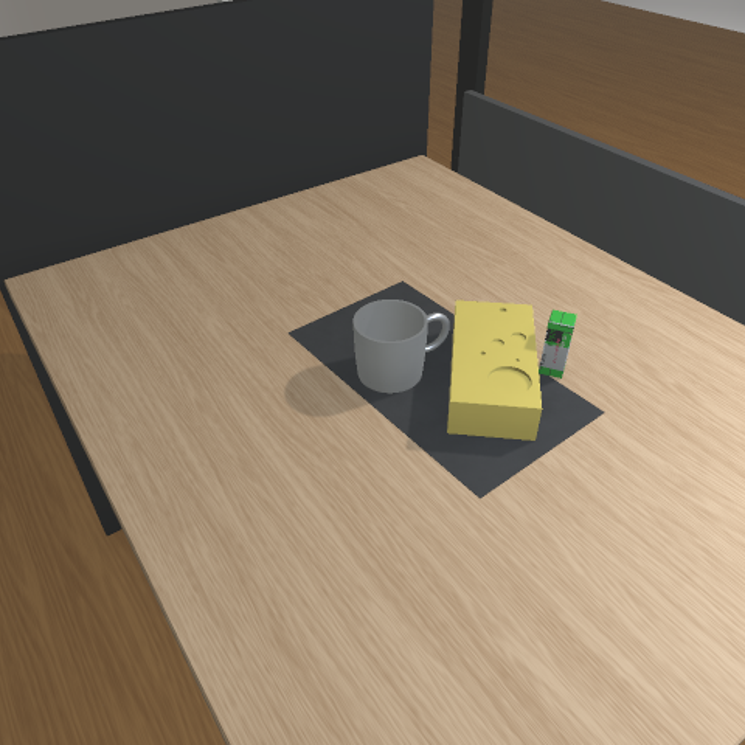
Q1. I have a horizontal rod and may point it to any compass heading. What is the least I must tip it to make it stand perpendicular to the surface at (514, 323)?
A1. 90 deg.

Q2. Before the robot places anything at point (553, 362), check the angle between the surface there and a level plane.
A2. 90 deg.

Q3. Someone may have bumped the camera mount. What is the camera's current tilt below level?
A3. 40 deg.

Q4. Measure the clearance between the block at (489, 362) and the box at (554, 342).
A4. 0.01 meters.

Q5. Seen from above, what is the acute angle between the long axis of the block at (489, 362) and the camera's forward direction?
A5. 7 deg.

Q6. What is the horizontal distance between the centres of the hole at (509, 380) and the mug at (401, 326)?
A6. 0.16 meters.

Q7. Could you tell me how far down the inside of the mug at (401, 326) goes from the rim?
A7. 0.08 meters.

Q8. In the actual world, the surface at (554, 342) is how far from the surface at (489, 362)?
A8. 0.10 meters.

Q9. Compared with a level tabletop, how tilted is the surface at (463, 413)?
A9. 90 deg.

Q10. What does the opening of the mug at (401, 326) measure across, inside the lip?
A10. 0.09 meters.

